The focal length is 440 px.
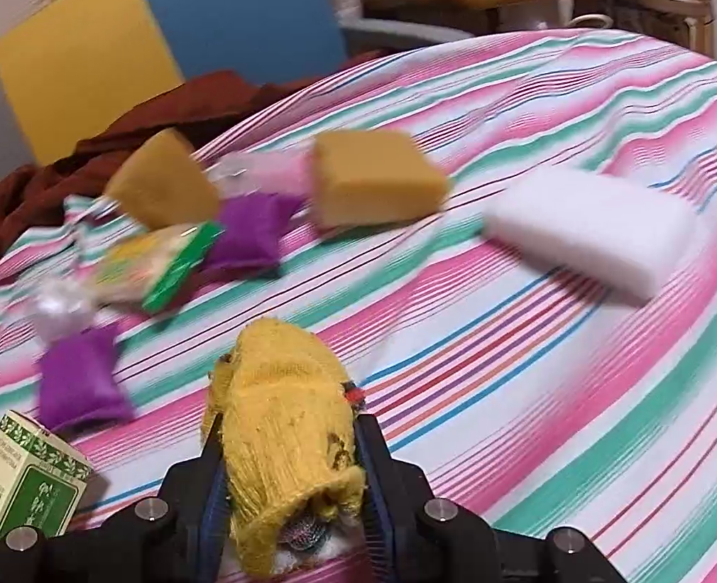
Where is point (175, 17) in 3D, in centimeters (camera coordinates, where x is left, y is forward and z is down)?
(36.5, 73.9, -59.8)

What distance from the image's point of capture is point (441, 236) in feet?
0.725

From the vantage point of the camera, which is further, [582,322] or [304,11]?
[304,11]

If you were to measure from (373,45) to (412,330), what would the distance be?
81.7cm

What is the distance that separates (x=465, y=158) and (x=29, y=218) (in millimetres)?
534

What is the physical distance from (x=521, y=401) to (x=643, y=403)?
4.6cm

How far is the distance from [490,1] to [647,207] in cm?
82.9

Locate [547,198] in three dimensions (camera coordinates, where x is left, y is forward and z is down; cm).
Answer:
(-9.1, 19.1, -4.4)

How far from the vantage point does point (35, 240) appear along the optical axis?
0.346 metres

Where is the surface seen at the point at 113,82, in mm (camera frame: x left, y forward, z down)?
(503, 746, -460)

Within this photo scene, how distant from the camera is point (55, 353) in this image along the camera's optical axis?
0.584 feet

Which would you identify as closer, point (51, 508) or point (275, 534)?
point (275, 534)

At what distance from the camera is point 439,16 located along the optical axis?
84.9 centimetres

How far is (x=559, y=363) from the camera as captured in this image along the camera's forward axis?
0.149 metres

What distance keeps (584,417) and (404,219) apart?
5.59 inches

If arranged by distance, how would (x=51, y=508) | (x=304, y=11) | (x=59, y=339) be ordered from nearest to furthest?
(x=51, y=508)
(x=59, y=339)
(x=304, y=11)

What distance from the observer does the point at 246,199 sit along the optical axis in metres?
0.246

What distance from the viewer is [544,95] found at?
0.330m

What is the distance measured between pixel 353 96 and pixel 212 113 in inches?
7.83

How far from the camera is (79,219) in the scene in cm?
33.2

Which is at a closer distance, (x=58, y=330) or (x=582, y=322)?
(x=582, y=322)

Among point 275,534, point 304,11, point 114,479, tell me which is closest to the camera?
point 275,534

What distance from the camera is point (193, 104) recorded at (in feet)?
1.640
